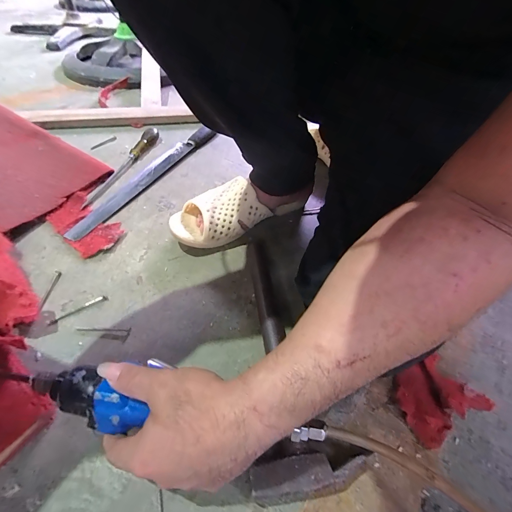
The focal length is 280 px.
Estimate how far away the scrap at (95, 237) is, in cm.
47.2
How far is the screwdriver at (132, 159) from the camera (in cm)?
59.3
